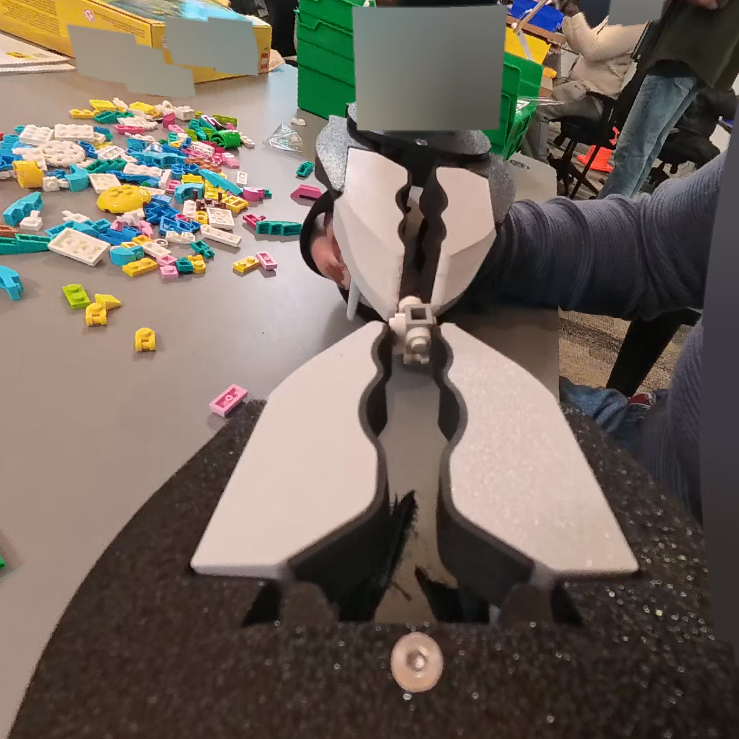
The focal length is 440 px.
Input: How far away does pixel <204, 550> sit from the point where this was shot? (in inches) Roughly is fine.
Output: About 3 in from the camera.
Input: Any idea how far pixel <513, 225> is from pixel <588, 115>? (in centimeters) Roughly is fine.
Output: It comes to 311 cm.
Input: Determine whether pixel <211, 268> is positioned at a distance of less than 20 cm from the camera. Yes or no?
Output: no
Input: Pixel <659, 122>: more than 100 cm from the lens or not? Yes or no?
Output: yes
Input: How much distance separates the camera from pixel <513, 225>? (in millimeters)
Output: It's about 299 mm away.
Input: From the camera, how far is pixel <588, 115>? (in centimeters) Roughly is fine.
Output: Around 265 cm.
